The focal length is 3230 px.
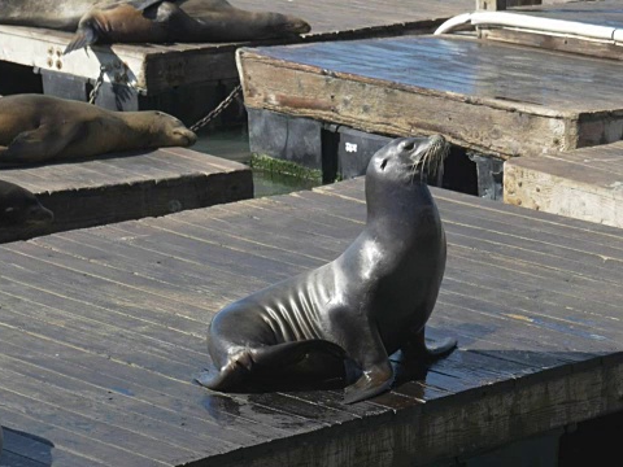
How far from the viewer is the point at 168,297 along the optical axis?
9709 millimetres

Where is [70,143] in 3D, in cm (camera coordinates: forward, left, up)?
(1435, 107, 40)

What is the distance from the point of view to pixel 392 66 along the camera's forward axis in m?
16.6

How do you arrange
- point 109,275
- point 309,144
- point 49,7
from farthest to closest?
point 49,7
point 309,144
point 109,275

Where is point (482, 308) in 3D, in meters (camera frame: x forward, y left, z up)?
(9.39, -0.50, -0.22)

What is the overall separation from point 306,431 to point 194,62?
39.0ft

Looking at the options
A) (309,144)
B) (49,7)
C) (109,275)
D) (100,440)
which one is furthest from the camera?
(49,7)

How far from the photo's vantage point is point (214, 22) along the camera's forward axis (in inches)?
772

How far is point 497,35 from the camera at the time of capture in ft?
60.1

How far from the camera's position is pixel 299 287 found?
788cm

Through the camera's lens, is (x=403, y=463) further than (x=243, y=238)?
No

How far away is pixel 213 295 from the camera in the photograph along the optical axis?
972 centimetres

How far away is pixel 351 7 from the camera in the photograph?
74.7 ft

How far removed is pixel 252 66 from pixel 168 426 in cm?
985

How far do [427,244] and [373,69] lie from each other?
8.74 meters

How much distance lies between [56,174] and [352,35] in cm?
678

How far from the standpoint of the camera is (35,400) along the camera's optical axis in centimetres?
797

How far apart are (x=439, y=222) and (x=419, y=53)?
9.75 metres

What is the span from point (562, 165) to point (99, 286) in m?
3.13

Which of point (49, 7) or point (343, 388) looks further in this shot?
point (49, 7)

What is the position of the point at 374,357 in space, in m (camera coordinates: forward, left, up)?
(7.77, -0.15, -0.30)

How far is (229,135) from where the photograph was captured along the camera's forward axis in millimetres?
20192

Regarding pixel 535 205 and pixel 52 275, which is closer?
pixel 52 275
